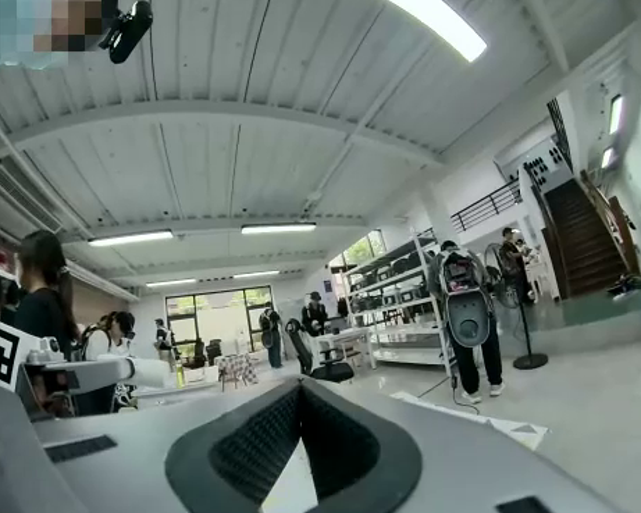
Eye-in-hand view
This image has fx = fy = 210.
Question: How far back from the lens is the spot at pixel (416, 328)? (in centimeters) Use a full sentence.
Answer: Seen from the camera, the spot at pixel (416, 328) lies at a depth of 280.4 cm.

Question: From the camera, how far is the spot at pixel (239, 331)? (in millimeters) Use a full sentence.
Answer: From the viewpoint of this photo, the spot at pixel (239, 331) is 4456 mm away.

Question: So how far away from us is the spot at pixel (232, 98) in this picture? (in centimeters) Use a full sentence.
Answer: The z-distance from the camera to the spot at pixel (232, 98) is 150.4 cm.

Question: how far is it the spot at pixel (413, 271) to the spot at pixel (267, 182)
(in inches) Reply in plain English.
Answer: Straight-line distance, the spot at pixel (413, 271) to the spot at pixel (267, 182): 92.4 in.

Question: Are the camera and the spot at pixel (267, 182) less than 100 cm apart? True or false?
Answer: false

